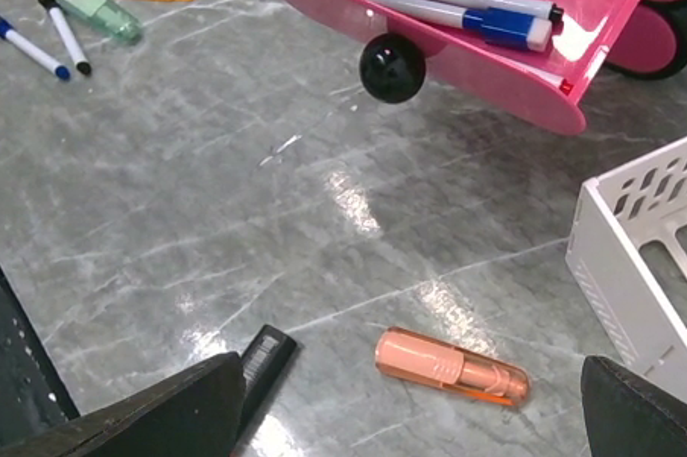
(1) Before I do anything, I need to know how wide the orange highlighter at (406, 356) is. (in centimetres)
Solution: I'd estimate 2.3cm.
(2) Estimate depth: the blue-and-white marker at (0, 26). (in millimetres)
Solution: 469mm from the camera.
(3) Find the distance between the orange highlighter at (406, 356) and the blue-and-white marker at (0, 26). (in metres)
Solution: It's about 0.433m.
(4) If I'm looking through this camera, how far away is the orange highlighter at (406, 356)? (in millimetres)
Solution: 329mm or so.
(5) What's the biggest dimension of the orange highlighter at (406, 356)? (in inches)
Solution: About 3.4in, I think.
